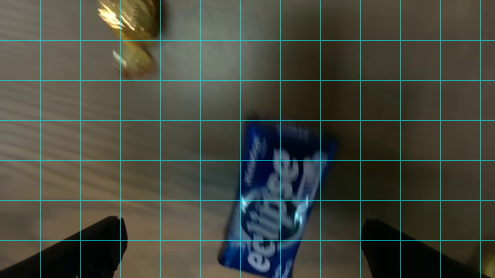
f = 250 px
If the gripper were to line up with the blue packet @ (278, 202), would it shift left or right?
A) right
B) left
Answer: A
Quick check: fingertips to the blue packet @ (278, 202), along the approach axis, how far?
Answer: 0.8 inches
